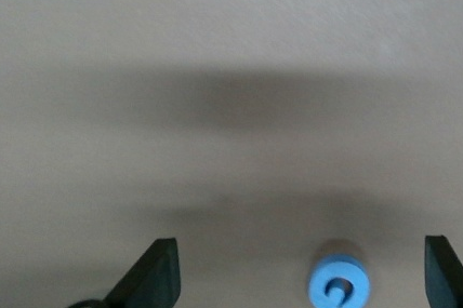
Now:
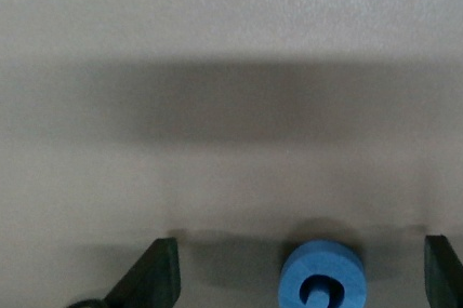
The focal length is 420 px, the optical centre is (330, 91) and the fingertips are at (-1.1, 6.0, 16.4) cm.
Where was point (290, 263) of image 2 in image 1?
[318, 269]
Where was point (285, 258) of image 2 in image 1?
[313, 265]
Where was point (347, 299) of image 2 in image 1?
[355, 294]
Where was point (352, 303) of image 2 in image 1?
[358, 297]
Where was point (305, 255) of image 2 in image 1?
[327, 264]
